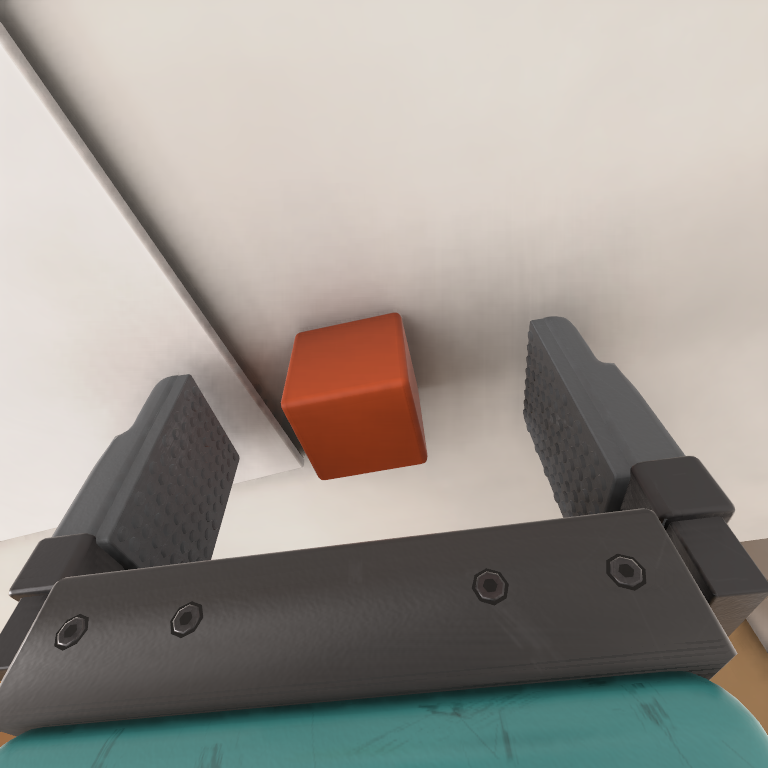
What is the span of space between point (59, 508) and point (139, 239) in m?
0.134

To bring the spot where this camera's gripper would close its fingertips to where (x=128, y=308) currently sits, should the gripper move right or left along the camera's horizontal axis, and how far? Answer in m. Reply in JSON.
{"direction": "left", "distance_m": 0.066}

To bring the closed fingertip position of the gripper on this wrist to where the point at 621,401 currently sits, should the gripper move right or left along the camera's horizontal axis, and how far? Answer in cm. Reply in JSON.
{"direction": "right", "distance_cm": 5.3}

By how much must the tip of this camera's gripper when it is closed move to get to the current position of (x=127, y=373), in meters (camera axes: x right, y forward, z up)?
(-0.075, 0.004, 0.007)

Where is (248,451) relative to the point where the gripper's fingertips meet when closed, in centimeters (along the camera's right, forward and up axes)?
(-4.5, 2.8, -2.1)

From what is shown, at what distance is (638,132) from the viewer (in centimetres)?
10.3

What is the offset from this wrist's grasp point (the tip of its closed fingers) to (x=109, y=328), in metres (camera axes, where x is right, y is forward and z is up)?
(-0.074, -0.007, 0.020)

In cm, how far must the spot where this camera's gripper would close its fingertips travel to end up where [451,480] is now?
7.7

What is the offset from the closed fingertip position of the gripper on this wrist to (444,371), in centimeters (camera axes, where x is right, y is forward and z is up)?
(2.6, 1.7, 0.8)

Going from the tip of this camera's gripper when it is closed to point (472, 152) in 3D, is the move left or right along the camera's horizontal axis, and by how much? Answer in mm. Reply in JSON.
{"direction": "right", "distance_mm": 26}

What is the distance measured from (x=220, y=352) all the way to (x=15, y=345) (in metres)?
0.059

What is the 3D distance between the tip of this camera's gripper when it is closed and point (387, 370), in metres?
0.023

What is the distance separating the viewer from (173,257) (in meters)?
0.119

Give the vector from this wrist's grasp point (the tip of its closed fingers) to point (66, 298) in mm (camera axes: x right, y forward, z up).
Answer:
(-82, -14, 27)

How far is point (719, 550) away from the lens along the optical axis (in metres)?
0.064

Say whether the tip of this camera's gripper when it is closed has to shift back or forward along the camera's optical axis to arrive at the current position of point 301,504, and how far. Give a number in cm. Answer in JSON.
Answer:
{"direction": "forward", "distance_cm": 6.5}

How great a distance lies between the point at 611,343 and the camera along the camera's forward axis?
14.3cm

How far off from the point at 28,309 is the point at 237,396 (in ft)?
0.198

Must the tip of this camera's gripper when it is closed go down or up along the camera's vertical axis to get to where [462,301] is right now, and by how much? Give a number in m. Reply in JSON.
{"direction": "up", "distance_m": 0.029}

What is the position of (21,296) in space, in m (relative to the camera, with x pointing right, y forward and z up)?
(-0.098, 0.117, 0.024)
